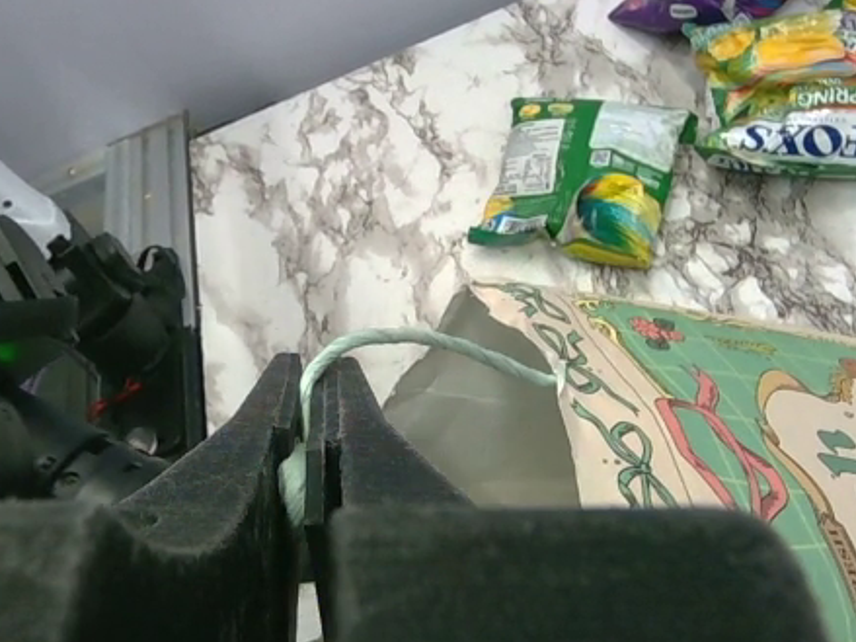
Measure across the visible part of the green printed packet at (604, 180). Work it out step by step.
Actual size ≈ 11.2 cm
Edge pixels: (504, 165), (668, 190)
Size in pixels = sqrt((668 - 504)^2 + (190 - 165)^2) = 166 px
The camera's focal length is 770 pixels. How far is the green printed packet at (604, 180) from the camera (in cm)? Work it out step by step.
Distance from the camera = focal length * actual size / size in pixels = 770 * 11.2 / 166 = 52.0 cm
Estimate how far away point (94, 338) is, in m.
0.534
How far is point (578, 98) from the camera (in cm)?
61.1
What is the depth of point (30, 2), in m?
0.674
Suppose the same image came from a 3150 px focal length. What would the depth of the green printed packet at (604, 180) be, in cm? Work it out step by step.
Distance from the camera = focal length * actual size / size in pixels = 3150 * 11.2 / 166 = 212.5 cm
